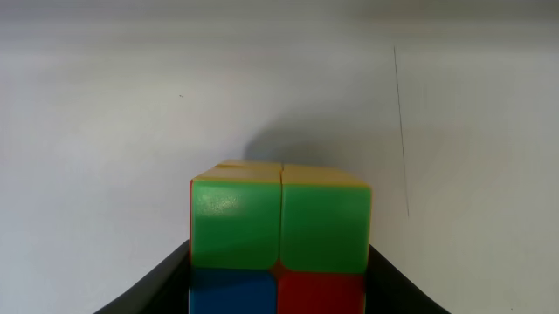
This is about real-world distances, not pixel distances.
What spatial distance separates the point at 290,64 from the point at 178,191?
0.298 ft

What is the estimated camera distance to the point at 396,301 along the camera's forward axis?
0.072 meters

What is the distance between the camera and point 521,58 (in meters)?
0.168

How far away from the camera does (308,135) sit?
0.504ft

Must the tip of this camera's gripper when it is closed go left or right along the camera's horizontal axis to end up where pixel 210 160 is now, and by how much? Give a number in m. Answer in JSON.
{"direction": "left", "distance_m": 0.035}

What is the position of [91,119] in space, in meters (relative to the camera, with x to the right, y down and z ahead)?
(-0.098, -0.021, 0.149)

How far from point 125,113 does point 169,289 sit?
0.353 ft

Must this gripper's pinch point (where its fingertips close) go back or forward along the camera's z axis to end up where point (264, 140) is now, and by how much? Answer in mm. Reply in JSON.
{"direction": "forward", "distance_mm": 52}

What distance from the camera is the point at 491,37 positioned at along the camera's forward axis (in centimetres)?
17.1

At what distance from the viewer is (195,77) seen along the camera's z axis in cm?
15.5

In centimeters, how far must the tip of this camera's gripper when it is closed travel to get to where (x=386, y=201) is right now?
7.5

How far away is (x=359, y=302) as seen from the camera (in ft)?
0.259

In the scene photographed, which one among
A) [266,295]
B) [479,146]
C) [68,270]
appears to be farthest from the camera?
[479,146]

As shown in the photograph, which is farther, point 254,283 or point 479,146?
point 479,146

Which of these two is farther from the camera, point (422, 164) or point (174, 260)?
point (422, 164)

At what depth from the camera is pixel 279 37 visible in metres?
0.162

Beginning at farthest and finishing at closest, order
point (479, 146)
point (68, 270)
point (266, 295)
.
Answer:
point (479, 146) → point (68, 270) → point (266, 295)

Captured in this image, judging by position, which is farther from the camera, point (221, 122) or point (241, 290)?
point (221, 122)

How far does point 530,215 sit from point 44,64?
0.271m

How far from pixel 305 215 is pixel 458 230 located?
11.2 centimetres

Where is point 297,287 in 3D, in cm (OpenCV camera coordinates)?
(0.5, 3.5, 7.8)

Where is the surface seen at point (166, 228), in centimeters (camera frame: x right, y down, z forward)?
(-5.5, 3.4, 14.1)

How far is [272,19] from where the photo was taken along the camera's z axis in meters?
0.163

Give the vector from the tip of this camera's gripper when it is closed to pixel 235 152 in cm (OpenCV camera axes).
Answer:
(-2.2, -3.4, 5.0)

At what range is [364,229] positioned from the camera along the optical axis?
0.077 meters

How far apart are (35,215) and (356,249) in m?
0.153

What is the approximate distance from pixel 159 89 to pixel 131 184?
0.052 meters
